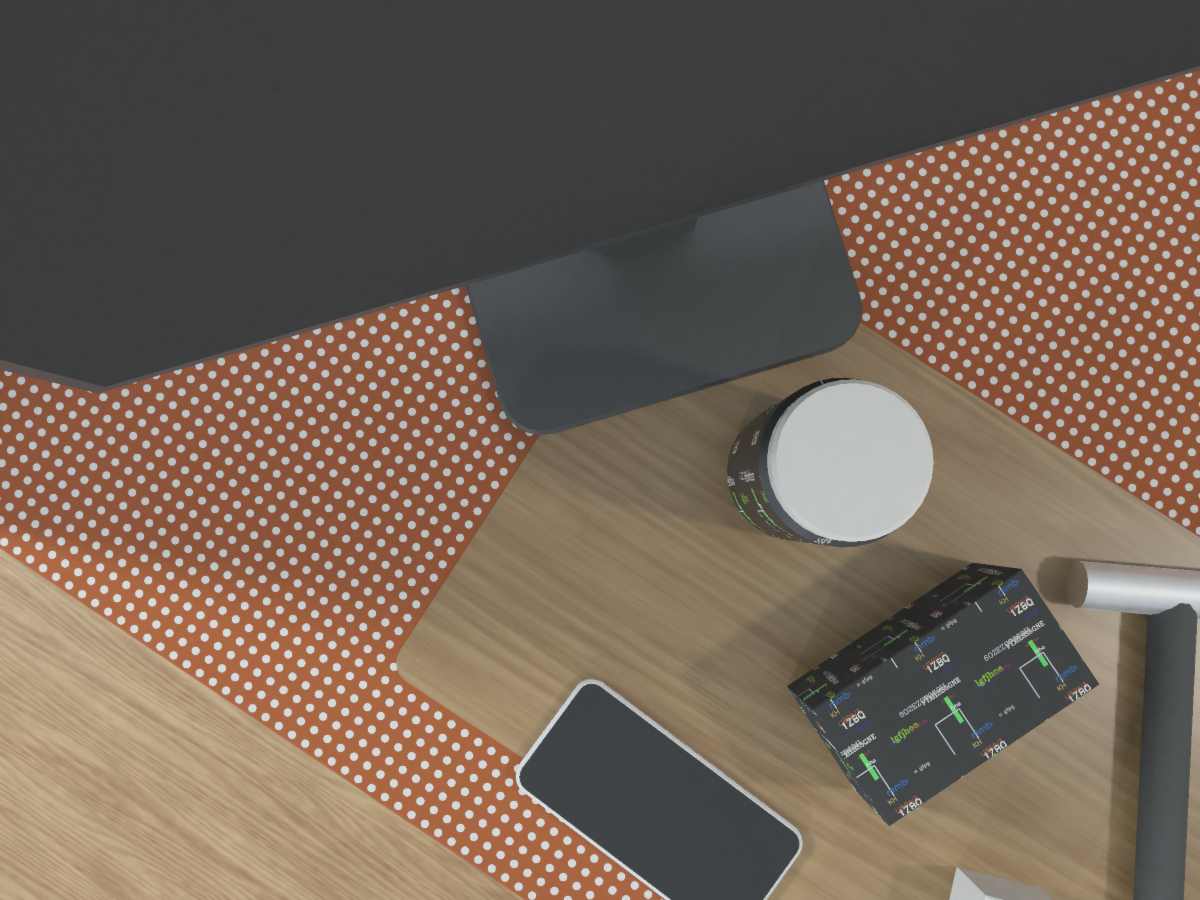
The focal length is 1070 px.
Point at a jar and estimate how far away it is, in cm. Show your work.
Position in the image: (832, 464)
Endpoints: (830, 378), (830, 545)
Size in the image = 545 − 378 = 167 px
Physical size ≈ 7.6 cm
Distance = focal length × physical size / size in the image = 1070 × 7.6 / 167 = 48.7 cm
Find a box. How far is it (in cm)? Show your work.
Position in the image: (942, 687)
Endpoints: (834, 758), (1050, 612)
Size in the image = √((1050 − 834)² + (758 − 612)²) = 261 px
Physical size ≈ 13.4 cm
Distance = focal length × physical size / size in the image = 1070 × 13.4 / 261 = 54.9 cm
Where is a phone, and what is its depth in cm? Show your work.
Position in the image: (655, 802)
Endpoints: (618, 863), (700, 755)
Size in the image = √((700 − 618)² + (863 − 755)²) = 136 px
Physical size ≈ 7.7 cm
Distance = focal length × physical size / size in the image = 1070 × 7.7 / 136 = 60.6 cm
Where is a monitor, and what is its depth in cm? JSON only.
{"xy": [495, 165], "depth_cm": 39.2}
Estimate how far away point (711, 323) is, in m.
0.622
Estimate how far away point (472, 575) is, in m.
0.623
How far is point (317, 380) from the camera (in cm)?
63.0
